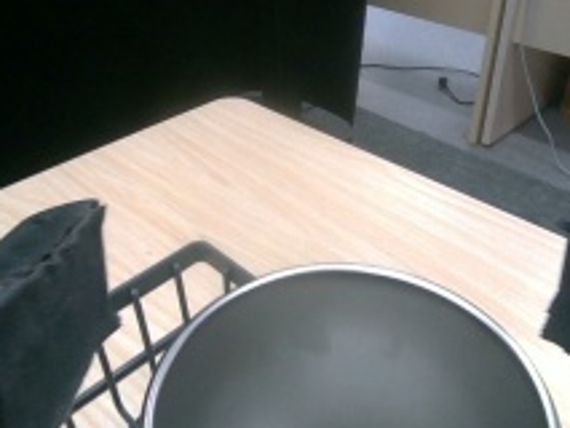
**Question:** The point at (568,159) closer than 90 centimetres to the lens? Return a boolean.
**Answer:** false

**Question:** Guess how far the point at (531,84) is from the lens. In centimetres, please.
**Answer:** Around 177.9 centimetres.

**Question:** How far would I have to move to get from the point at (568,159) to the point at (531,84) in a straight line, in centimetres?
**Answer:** That's roughly 25.6 centimetres.

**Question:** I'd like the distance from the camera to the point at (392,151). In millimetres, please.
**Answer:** Approximately 1793 millimetres.

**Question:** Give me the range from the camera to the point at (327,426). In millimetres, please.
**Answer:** The point at (327,426) sits about 174 millimetres away.

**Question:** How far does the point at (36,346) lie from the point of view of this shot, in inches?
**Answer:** The point at (36,346) sits about 2.8 inches away.

